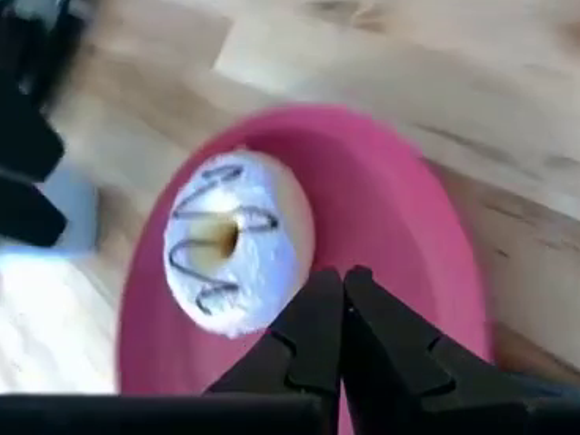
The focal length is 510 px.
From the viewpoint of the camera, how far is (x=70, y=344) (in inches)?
14.16

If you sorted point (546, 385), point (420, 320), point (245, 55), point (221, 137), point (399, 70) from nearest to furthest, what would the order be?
point (420, 320)
point (546, 385)
point (399, 70)
point (221, 137)
point (245, 55)

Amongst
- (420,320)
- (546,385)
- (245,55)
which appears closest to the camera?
(420,320)

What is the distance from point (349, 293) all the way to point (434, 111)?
0.475ft

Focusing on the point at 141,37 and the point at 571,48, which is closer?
the point at 571,48

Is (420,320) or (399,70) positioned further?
(399,70)

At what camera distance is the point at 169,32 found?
35.1 centimetres

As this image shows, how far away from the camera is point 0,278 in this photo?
44.9cm

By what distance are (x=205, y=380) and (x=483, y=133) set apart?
177 mm

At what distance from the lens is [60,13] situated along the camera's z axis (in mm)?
424

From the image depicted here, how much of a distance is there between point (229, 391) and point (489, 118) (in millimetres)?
173

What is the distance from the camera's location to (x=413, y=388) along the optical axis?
0.061m

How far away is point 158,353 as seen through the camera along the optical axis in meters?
0.269

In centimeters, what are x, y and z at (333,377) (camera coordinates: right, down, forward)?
(0.5, 1.9, 6.2)

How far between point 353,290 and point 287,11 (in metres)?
0.227

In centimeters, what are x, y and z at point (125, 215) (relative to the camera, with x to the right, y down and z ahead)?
(-11.0, -0.2, 34.5)

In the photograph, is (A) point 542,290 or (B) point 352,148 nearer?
(A) point 542,290

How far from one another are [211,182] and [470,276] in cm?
12.7

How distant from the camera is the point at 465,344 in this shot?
17.1 cm

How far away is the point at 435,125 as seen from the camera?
0.211m

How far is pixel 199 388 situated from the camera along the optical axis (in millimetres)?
262

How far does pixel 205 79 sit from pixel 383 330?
26.9 cm

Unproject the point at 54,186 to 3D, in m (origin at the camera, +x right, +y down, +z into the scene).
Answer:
(-0.155, -0.020, 0.338)
